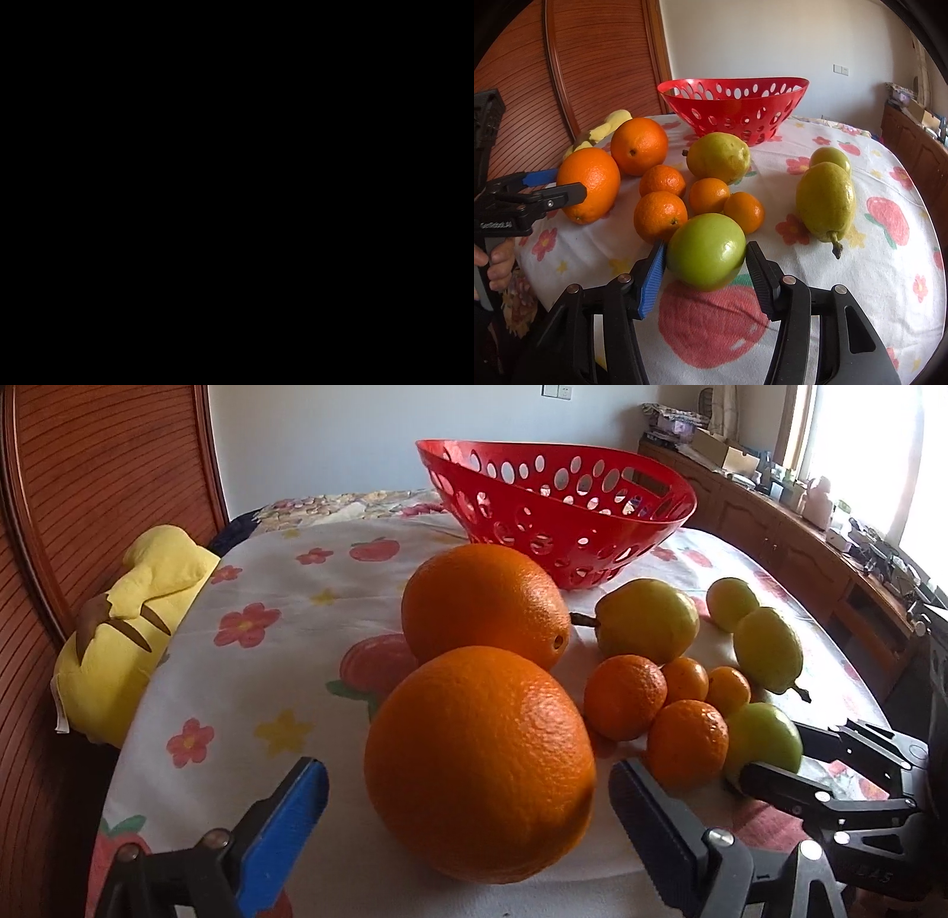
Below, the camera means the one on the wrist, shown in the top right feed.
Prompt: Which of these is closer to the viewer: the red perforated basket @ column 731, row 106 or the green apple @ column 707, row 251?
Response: the green apple

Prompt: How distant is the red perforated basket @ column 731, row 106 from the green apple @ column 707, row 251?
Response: approx. 156 millimetres

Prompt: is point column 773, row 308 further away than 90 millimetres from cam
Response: no

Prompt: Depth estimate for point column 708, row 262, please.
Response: approx. 91 millimetres

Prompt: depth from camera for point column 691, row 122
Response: approx. 236 millimetres

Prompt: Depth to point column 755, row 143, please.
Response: approx. 259 millimetres

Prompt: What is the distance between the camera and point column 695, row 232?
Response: approx. 99 millimetres

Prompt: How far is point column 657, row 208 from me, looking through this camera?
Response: approx. 131 millimetres

